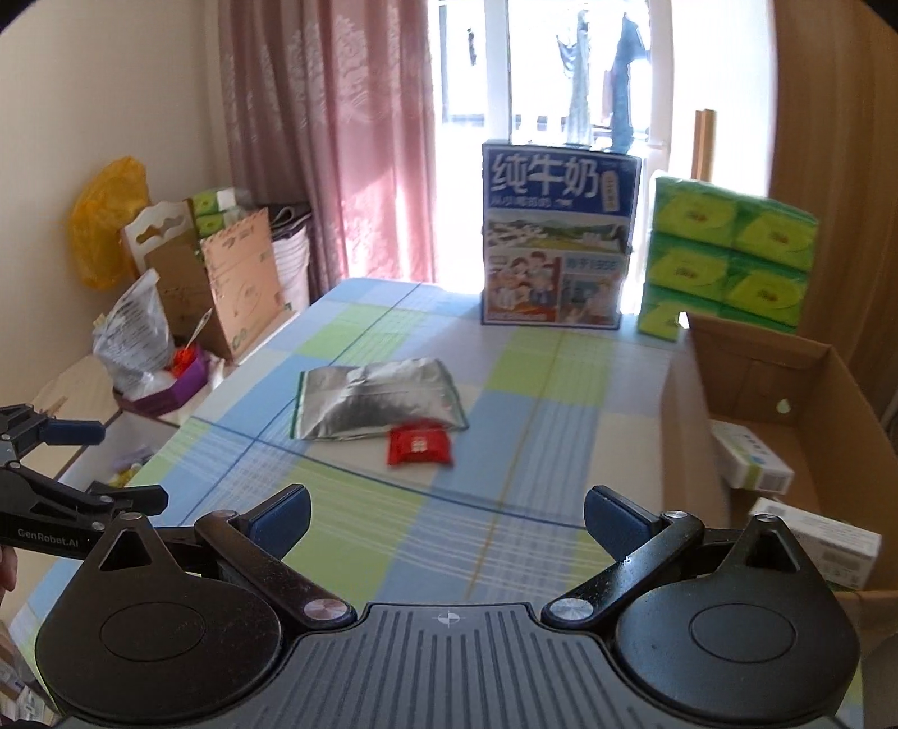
**Question:** In terms of actual physical length, which is longer, the blue milk carton box @ (556,236) or the silver foil pouch?
**Answer:** blue milk carton box

**Question:** What horizontal direction, left or right, takes the silver foil pouch to the blue milk carton box @ (556,236) in this picture?
**Answer:** right

**Question:** With the open cardboard box @ (786,404) as the goal, is the required motion of the silver foil pouch to the left or to the right in the image?
**Answer:** right

**Question:** To drag the small red packet across to the blue milk carton box @ (556,236), does it go up or down in the image?
**Answer:** up

**Question:** Considering only the vertical axis of the image, is the silver foil pouch down or up from the blue milk carton box @ (556,236)?
**Answer:** down

**Question:** The open cardboard box @ (786,404) is the destination. Which way should the small red packet be pushed: left or right?
**Answer:** right

**Question:** In this photo, which way must the open cardboard box @ (786,404) travel vertically to reach the blue milk carton box @ (556,236): up or down?
**Answer:** up

